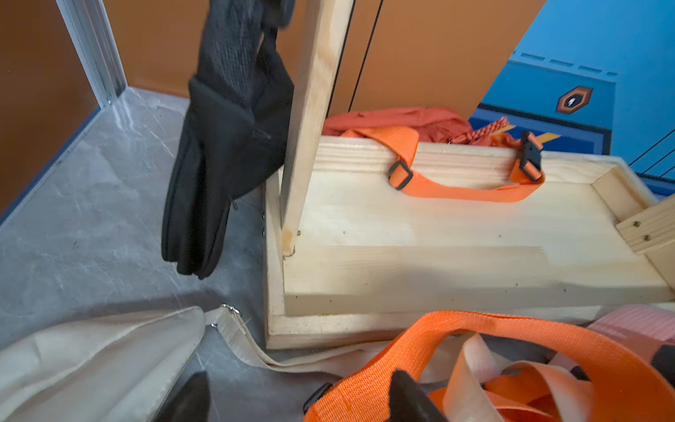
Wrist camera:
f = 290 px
Q1. Roughly how far is the spot at pixel (x=629, y=60) from the spot at pixel (x=533, y=99) in the actual scene? Give it in inches.
A1. Best guess: 4.4 inches.

Q2. the spot at pixel (x=587, y=97) further from lens than the spot at pixel (x=395, y=219)
A2. Yes.

Q3. Let me check the distance from the spot at pixel (x=587, y=97) to the spot at pixel (x=356, y=108). Give it in inches.
A3. Best guess: 14.0 inches.

Q4. The spot at pixel (x=533, y=99) and the spot at pixel (x=401, y=204): which is further from the camera?
A4. The spot at pixel (x=533, y=99) is deeper.

Q5. More than 10 inches between the camera and the spot at pixel (x=629, y=60)?
A5. Yes.

